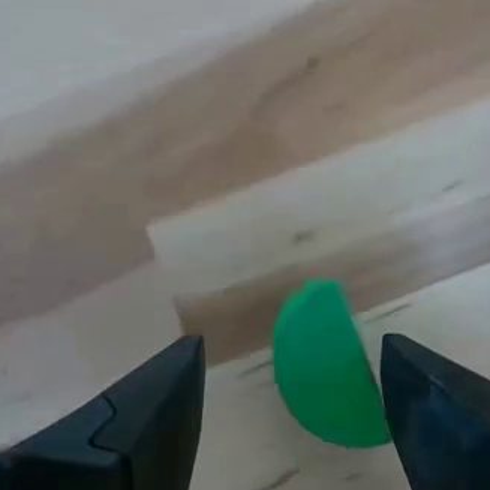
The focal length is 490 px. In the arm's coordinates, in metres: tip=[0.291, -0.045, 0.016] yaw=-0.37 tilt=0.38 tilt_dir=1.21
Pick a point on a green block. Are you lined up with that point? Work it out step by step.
Green block: pixel (328, 367)
Going straight down, the gripper lands at: (298, 358)
Offset right in the picture ≈ 0.007 m
Offset up in the picture ≈ -0.002 m
Picture right, in the arm's axes = (cos(yaw), sin(yaw)) = (cos(-0.37), sin(-0.37)) = (0.932, -0.362)
Picture up, in the arm's axes = (-sin(yaw), cos(yaw)) = (0.362, 0.932)
Move = offset right × picture right + offset up × picture up = 0.007 × (0.932, -0.362) + (-0.002) × (0.362, 0.932) = (0.006, -0.004) m
Goal = tip + move = (0.291, -0.045) + (0.006, -0.004) = (0.297, -0.049) m
Distance to move = √(0.006² + (-0.004)²) = 0.007 m
Lined up (within 0.02 m)? 0.007 < 0.02, so yes
